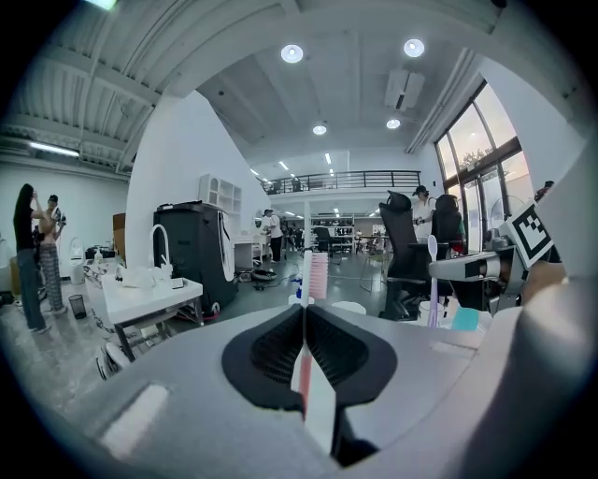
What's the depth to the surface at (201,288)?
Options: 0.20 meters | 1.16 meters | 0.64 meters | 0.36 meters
0.64 meters
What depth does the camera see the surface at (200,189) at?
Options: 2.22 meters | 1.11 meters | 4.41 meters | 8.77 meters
2.22 meters
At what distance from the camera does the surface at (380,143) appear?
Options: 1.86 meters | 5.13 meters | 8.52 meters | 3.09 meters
5.13 meters
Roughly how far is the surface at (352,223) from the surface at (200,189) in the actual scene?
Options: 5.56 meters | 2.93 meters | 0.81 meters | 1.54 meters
5.56 meters
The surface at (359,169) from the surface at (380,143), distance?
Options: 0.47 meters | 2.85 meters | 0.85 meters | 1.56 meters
1.56 meters
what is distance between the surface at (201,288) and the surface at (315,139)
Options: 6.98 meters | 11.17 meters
6.98 meters
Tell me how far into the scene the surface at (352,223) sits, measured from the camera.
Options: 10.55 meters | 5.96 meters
5.96 meters
